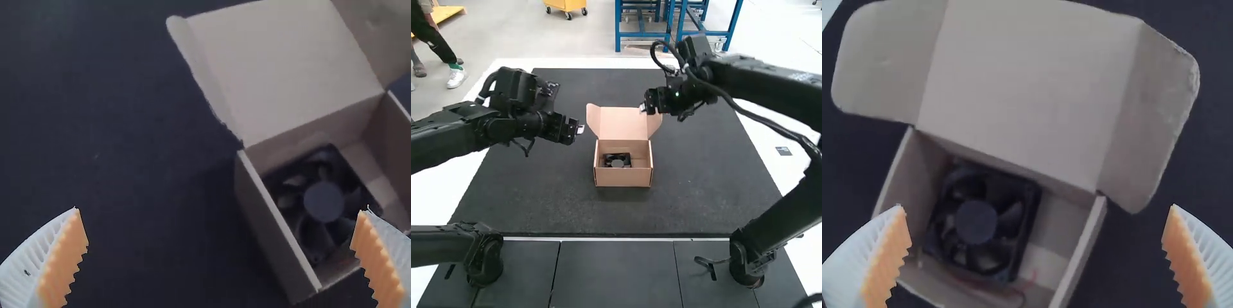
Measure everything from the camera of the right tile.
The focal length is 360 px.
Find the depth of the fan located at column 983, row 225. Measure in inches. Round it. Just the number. 12
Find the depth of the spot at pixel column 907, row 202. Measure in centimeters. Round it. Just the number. 31
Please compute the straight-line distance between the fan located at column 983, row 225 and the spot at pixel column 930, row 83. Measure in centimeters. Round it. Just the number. 13
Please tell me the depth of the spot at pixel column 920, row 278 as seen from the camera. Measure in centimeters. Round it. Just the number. 29
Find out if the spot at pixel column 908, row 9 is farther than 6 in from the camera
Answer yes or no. yes
